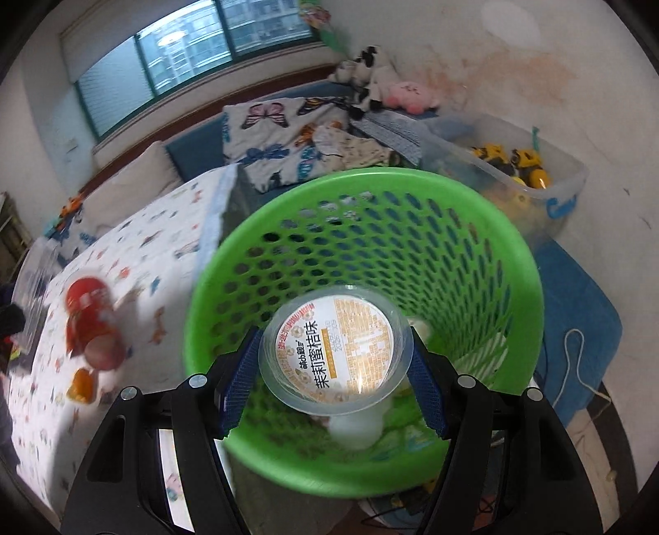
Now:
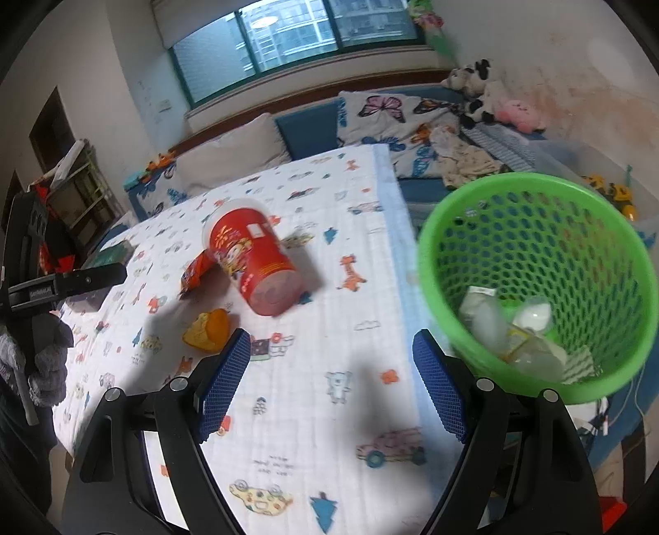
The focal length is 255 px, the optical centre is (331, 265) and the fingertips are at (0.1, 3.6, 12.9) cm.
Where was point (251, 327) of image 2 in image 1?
[103, 381]
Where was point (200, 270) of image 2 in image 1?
[70, 335]
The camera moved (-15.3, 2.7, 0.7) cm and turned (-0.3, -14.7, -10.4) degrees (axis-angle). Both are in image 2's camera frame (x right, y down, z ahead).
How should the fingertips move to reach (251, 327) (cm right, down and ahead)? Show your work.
In image 1: (103, 381)
Lens distortion: too large to triangulate
Depth by eye ≈ 24.0 cm
Right of the camera ≈ -8.0 cm
Down from the camera ≈ 6.2 cm
Offset = (right, down, depth) − fingertips = (-8.0, 6.2, 24.0) − (0.1, 3.6, 12.9) = (-8.1, 2.6, 11.1) cm
Would the fingertips close on that exact spot? no
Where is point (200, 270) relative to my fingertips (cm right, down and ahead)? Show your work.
In image 1: (70, 335)
Lens distortion: too large to triangulate
Depth by eye ≈ 26.6 cm
Right of the camera ≈ -15.1 cm
Down from the camera ≈ 0.6 cm
Offset = (right, down, depth) − fingertips = (-15.1, 0.6, 26.6) − (0.1, 3.6, 12.9) = (-15.2, -3.0, 13.7) cm
Would the fingertips close on that exact spot? no
